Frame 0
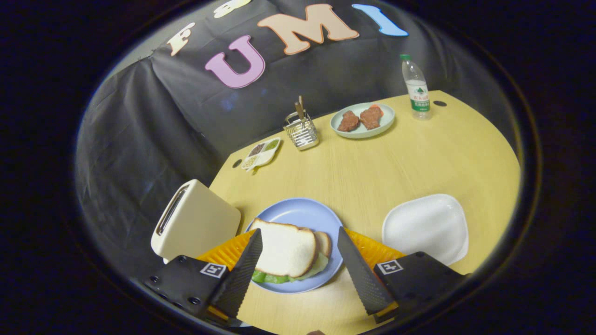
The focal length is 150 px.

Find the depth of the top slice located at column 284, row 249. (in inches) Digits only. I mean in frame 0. 8.2
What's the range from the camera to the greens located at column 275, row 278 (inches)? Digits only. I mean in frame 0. 7.3
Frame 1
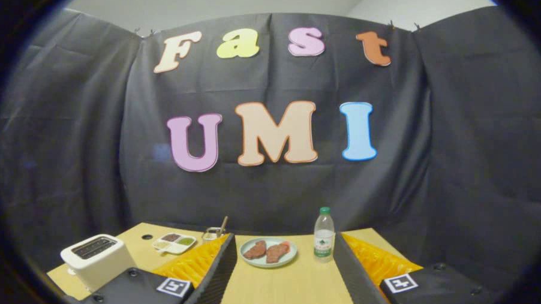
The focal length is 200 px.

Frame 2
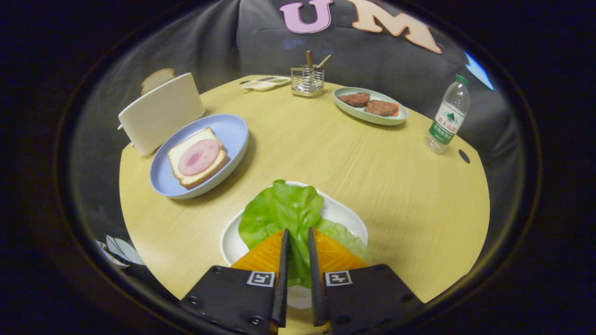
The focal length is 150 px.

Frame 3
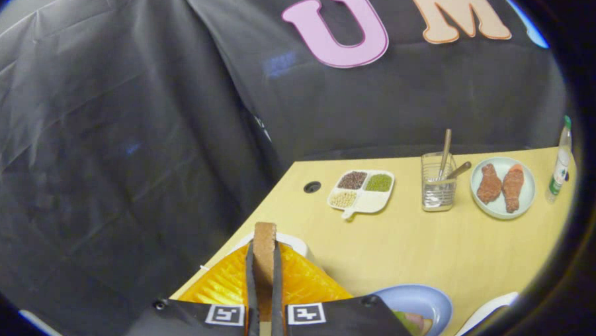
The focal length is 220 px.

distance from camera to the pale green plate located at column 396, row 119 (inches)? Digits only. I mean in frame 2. 10.4
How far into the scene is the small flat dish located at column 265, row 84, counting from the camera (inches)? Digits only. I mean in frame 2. 18.1
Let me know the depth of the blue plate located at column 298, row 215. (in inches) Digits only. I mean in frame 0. 11.2
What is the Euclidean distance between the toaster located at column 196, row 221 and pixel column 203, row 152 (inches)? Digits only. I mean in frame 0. 30.4
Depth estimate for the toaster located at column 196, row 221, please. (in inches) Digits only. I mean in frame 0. 9.2
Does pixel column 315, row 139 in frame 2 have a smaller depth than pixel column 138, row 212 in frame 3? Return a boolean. true
